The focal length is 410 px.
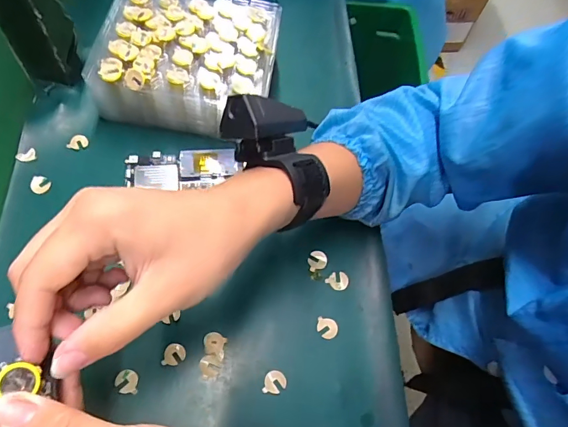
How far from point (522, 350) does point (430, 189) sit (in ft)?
0.526

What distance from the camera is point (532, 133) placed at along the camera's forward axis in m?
0.298

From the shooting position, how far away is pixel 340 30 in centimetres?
54.7

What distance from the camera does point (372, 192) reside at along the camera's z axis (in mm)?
341

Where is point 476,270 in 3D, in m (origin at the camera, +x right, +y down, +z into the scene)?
(0.224, 0.068, 0.488)

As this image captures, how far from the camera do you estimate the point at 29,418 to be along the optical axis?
0.584 ft

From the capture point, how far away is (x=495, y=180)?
1.131 feet

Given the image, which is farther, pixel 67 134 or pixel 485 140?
pixel 67 134

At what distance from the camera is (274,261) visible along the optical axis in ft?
1.237

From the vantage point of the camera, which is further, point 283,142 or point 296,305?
point 296,305

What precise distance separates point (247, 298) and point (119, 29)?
0.972ft

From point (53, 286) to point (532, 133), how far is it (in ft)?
1.045

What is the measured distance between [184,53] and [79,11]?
0.310 metres

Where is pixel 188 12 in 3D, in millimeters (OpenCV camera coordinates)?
(-99, -205, 426)

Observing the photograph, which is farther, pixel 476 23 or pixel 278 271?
pixel 476 23

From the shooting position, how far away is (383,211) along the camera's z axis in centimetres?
35.9

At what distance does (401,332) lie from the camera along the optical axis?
0.671 m

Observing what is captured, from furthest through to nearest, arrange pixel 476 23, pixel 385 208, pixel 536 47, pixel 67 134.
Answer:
1. pixel 476 23
2. pixel 67 134
3. pixel 385 208
4. pixel 536 47

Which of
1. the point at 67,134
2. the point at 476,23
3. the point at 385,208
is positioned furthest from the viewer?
the point at 476,23

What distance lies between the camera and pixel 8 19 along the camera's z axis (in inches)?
14.08

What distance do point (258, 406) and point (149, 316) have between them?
0.153 m

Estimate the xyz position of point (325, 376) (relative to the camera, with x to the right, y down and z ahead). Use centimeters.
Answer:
(3.5, 13.7, 33.5)

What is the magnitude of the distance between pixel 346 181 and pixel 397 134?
0.059m
